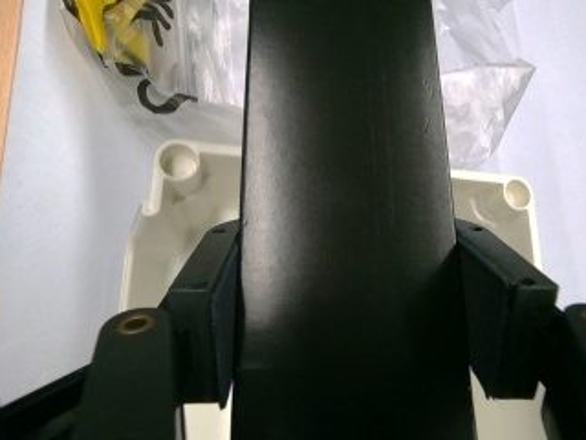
the spot at (x=86, y=118) range from camera - 25.0 centimetres.
distance camera to the spot at (x=66, y=365) - 22.2 centimetres.
the spot at (x=116, y=264) observed depth - 23.7 centimetres.
depth at the spot at (x=585, y=125) - 33.5 centimetres.
the spot at (x=81, y=286) → the spot at (x=405, y=248) length - 20.9 centimetres.
farther object (the spot at (x=405, y=248) | the spot at (x=81, y=286)) - The spot at (x=81, y=286).
lens-to-spot at (x=354, y=83) distance - 9.4 centimetres.
spatial distance the spot at (x=116, y=264) to the spot at (x=354, y=83) - 19.4 centimetres.
